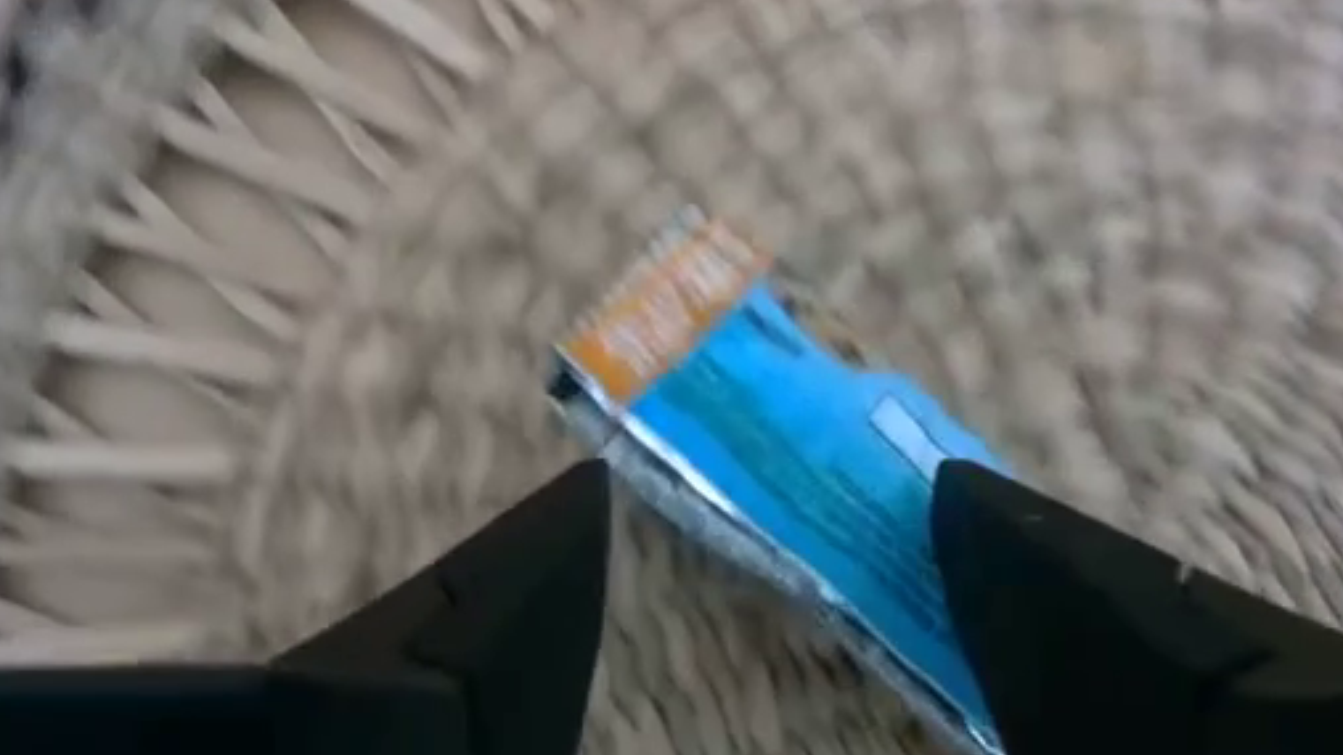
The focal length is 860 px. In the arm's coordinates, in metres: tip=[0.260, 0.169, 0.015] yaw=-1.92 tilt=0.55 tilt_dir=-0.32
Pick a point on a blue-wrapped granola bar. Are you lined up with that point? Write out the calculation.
Blue-wrapped granola bar: at (809, 488)
Where the gripper would land: (776, 493)
Gap right in the picture ~ 0.004 m
Gap up in the picture ~ 0.001 m
Picture right, in the arm's axes = (cos(yaw), sin(yaw)) = (cos(-1.92), sin(-1.92)) = (-0.342, -0.940)
Picture up, in the arm's axes = (-sin(yaw), cos(yaw)) = (0.940, -0.342)
Move = gap right * picture right + gap up * picture up = 0.004 * (-0.342, -0.940) + 0.001 * (0.940, -0.342) = (0.000, -0.004) m
New position = tip + move = (0.260, 0.169) + (0.000, -0.004) = (0.260, 0.165) m
Distance to move = sqrt(0.000**2 + (-0.004)**2) = 0.004 m
Lined up (within 0.02 m)? 0.004 < 0.02, so yes
